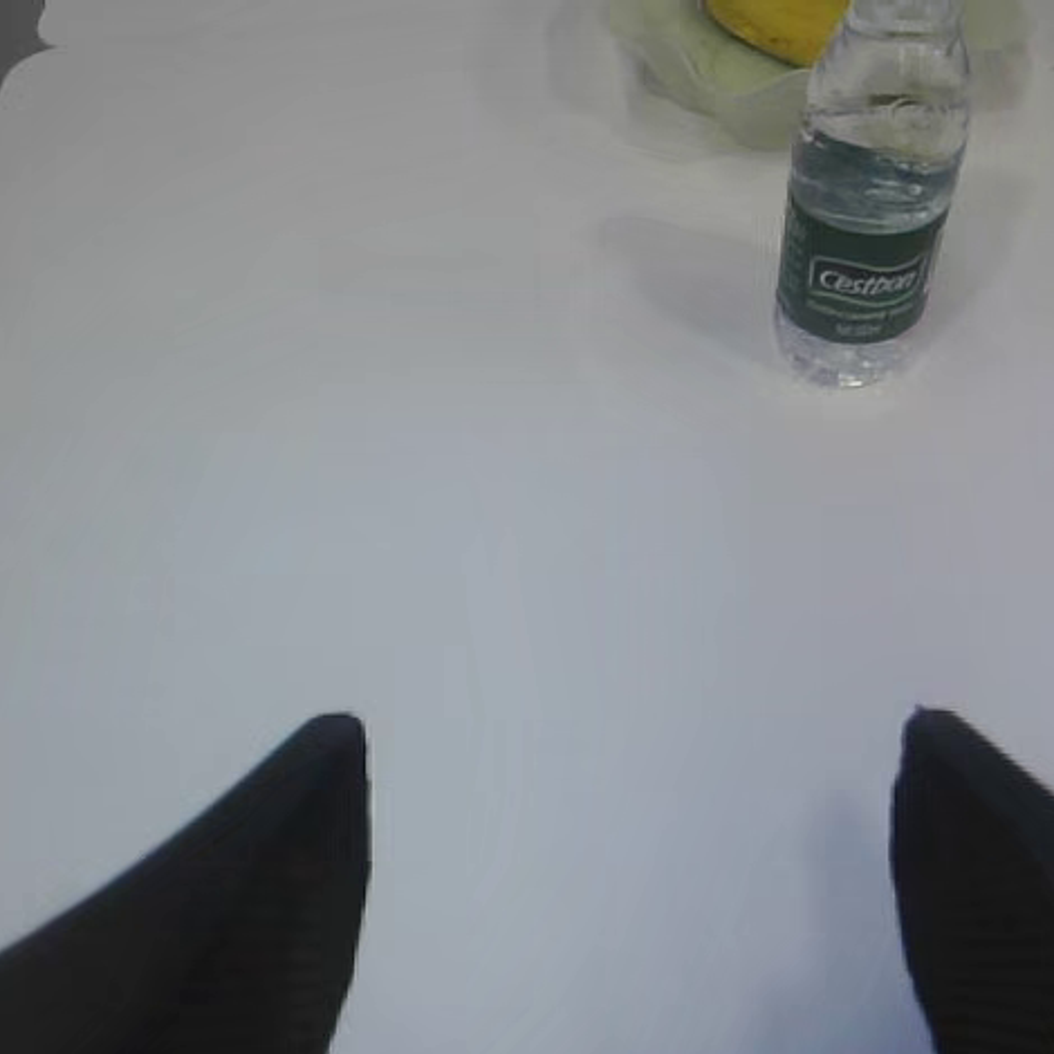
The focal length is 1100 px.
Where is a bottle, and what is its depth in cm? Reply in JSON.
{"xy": [886, 113], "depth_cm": 35.9}
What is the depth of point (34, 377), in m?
0.474
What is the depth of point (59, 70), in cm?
62.4
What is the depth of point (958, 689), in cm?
36.3
